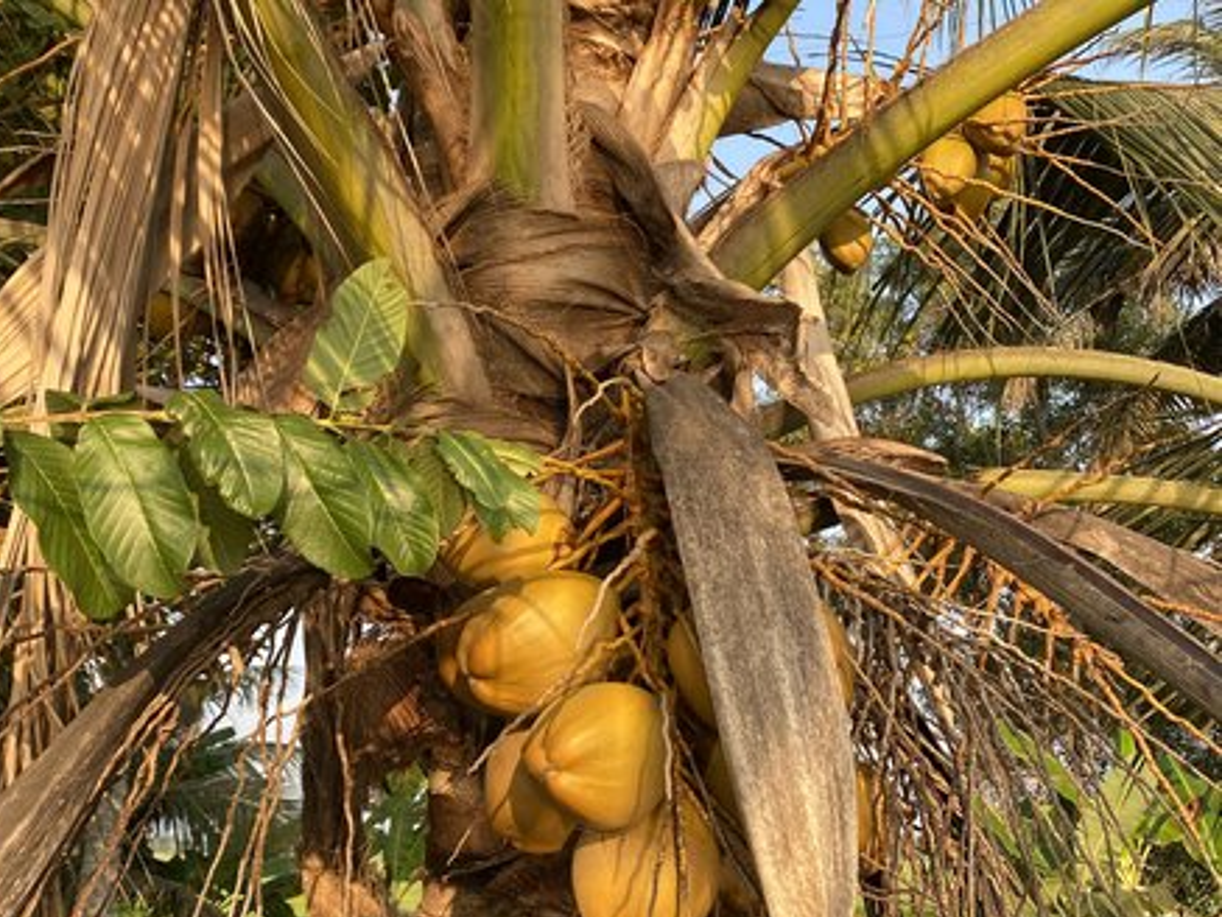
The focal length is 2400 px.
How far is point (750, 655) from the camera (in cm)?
231.2
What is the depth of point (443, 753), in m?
2.96
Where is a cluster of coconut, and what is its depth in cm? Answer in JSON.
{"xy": [597, 745], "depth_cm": 248.7}
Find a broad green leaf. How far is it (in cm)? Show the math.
Pixel: (62, 521)
Endpoints: (18, 431), (110, 616)
Span in pixels = sqrt((110 - 18)^2 + (616 - 431)^2) = 207 px
Actual span ≈ 19.0 cm
Distance from the camera = focal length * actual span / span in pixels = 2400 * 19.0 / 207 = 220.3 cm
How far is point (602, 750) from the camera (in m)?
2.48
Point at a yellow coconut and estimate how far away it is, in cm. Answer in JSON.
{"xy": [647, 882], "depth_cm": 256.2}
